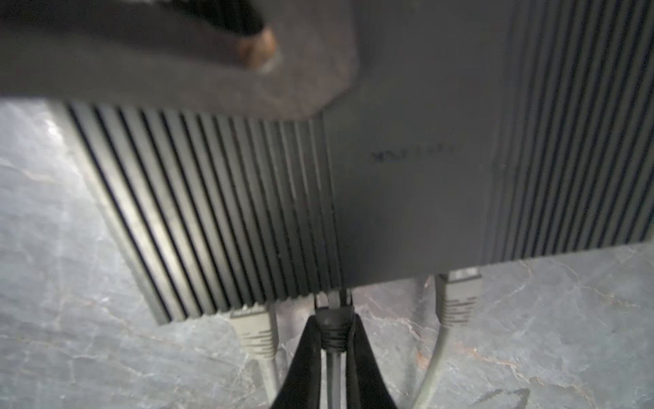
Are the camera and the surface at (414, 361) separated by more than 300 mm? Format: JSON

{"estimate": false}

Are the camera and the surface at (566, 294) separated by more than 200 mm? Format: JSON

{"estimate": false}

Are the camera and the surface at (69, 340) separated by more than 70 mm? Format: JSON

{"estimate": true}

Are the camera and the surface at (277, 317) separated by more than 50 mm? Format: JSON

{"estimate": true}

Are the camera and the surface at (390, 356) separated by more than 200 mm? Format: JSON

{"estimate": false}

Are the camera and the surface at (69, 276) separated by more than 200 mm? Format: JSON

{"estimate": false}

